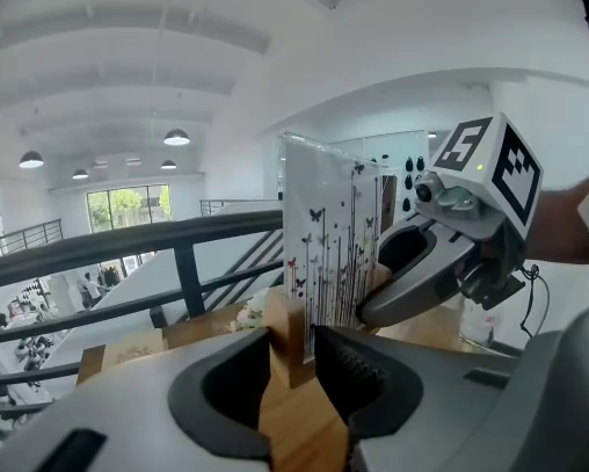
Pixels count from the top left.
Which sits in front relative to the camera, the spot at pixel (184, 116) or the spot at pixel (290, 303)?
Answer: the spot at pixel (290, 303)
Please determine whether the spot at pixel (150, 155) is closer to the camera than the spot at pixel (354, 325).
Answer: nope
Compute the norm of the vector from the spot at pixel (150, 155) to the spot at pixel (184, 116).
Answer: 186.9cm
The spot at pixel (423, 268) vs the spot at pixel (434, 217): is the first one nearer the camera?
Answer: yep
how far is the spot at pixel (290, 303) from the spot at pixel (273, 251) in real life
Answer: 247.8cm
Tell me if the spot at pixel (273, 251) is beyond 500cm from the camera.
Answer: nope
Tell me the distance between the spot at pixel (423, 268) and the spot at pixel (354, 325).
Answer: 6.4cm
